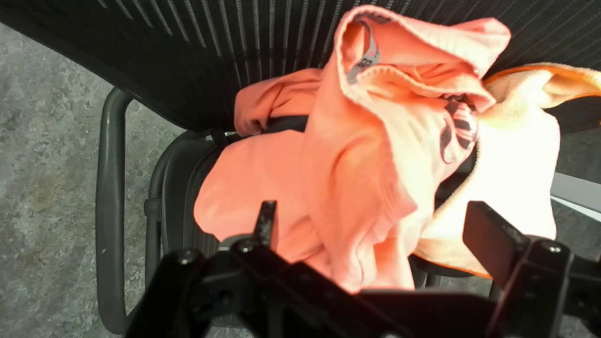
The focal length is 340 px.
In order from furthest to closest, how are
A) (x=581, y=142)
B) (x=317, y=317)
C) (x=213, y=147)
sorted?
(x=581, y=142)
(x=213, y=147)
(x=317, y=317)

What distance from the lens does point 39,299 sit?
116.2cm

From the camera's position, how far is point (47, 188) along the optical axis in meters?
1.087

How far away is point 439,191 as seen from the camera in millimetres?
258

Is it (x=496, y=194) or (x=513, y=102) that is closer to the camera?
(x=513, y=102)

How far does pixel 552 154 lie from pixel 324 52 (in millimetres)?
203

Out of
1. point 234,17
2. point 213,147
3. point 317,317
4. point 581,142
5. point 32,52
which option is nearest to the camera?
point 317,317

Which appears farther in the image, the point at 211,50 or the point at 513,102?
the point at 211,50

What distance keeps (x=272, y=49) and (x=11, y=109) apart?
114.5cm

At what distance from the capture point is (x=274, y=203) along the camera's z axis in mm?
151

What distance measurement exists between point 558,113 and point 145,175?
3.525ft

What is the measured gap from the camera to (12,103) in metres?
1.026

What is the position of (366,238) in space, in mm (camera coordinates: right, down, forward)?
(37, 39, 194)

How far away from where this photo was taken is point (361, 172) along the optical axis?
0.195m

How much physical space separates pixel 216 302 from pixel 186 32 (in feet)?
0.637

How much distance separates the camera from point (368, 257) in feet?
0.670

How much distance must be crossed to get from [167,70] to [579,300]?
0.971 ft

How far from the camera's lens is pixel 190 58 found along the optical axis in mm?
273

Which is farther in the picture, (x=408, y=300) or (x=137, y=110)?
(x=137, y=110)

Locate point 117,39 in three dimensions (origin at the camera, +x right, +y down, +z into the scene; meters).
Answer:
(-0.129, -0.091, 0.241)

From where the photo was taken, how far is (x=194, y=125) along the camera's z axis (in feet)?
1.413

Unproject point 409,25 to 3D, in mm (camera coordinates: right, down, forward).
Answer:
(61, -82, 195)

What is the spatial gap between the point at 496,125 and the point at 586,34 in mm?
73
